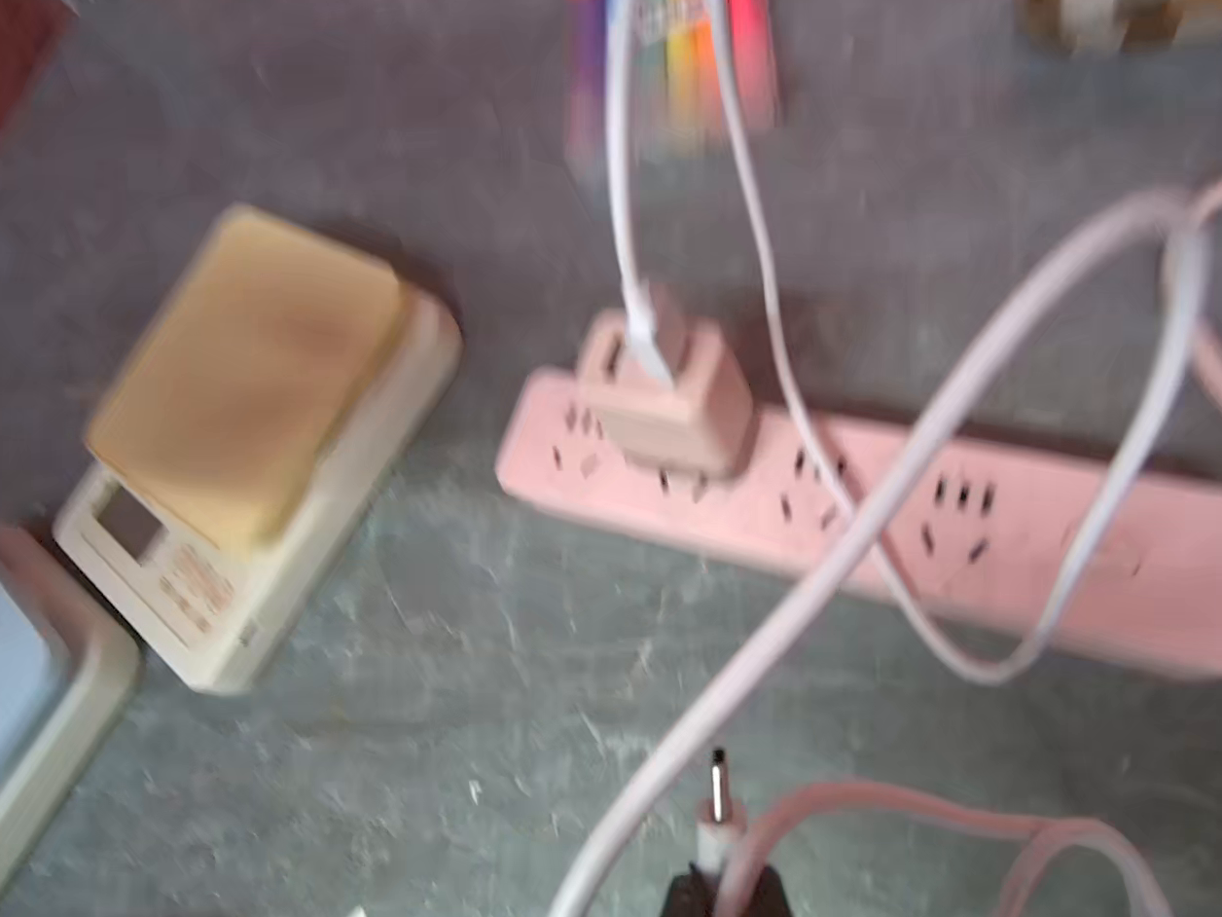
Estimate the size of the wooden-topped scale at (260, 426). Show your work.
Actual size ≈ 17.7 cm
Edges: (127, 620), (364, 251)
Size in the image = sqrt((364 - 127)^2 + (620 - 251)^2) = 439 px
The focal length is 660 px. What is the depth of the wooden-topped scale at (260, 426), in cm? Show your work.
Distance from the camera = focal length * actual size / size in the image = 660 * 17.7 / 439 = 26.6 cm
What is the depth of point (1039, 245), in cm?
23.2
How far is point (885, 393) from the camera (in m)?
0.232
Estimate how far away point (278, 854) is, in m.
0.247
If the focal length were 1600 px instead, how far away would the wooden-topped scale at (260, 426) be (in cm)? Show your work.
Distance from the camera = focal length * actual size / size in the image = 1600 * 17.7 / 439 = 64.5 cm
